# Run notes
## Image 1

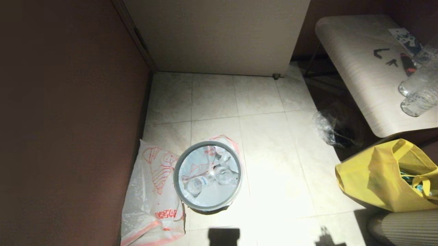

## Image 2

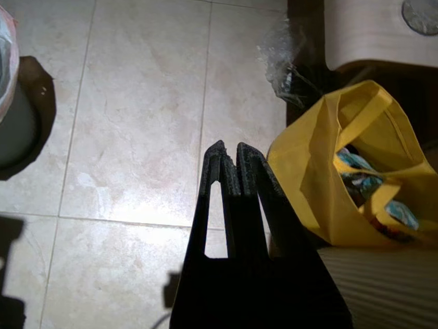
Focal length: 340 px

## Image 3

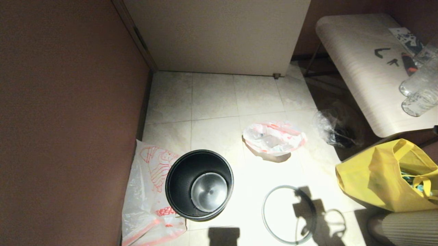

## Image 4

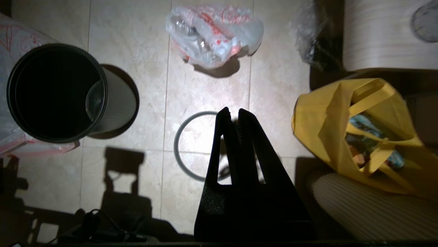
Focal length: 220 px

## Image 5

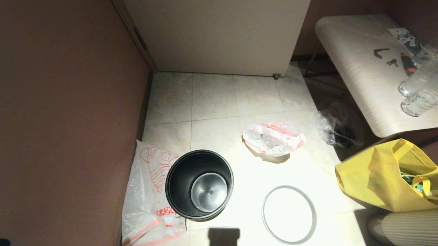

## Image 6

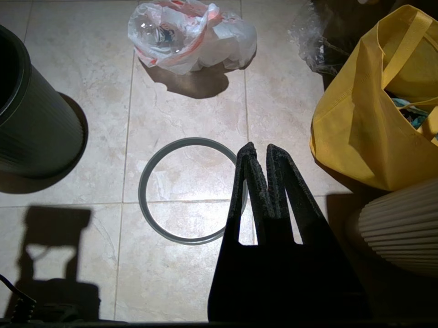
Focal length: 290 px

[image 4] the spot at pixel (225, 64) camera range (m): 0.80
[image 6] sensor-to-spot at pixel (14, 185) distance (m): 0.73
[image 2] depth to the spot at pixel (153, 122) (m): 0.81
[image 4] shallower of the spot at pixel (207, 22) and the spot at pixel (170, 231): spot at pixel (207, 22)
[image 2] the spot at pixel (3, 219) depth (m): 0.71
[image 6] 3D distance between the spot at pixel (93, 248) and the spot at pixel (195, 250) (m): 0.23
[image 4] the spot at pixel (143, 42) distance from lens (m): 0.82
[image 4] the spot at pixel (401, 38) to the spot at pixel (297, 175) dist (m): 0.53
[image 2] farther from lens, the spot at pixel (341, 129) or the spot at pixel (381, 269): spot at pixel (341, 129)
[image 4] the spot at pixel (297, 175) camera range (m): 0.79
